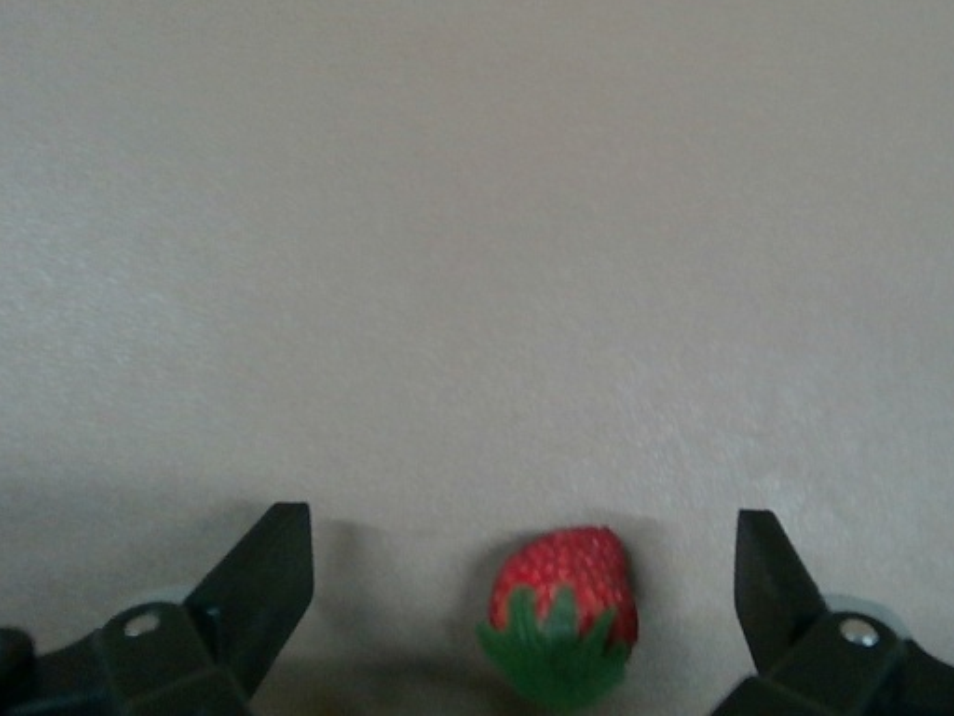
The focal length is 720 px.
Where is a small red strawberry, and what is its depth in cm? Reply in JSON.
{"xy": [561, 631], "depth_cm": 14.4}
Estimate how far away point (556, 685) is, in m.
0.144
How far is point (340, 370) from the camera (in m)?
0.166
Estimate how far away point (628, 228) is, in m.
0.191
